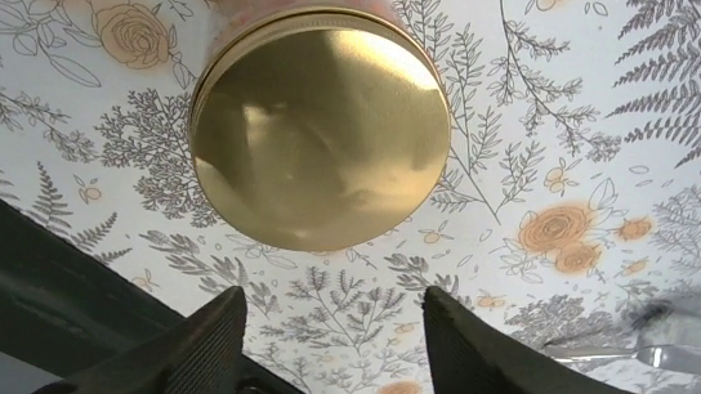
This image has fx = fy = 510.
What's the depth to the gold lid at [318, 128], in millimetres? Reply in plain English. In camera coordinates, the gold lid at [318, 128] has a depth of 151 millimetres.
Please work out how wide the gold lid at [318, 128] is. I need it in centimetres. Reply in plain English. The breadth of the gold lid at [318, 128] is about 7.9 centimetres.
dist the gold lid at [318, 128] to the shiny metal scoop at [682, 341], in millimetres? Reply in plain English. The Euclidean distance from the gold lid at [318, 128] to the shiny metal scoop at [682, 341] measures 365 millimetres.
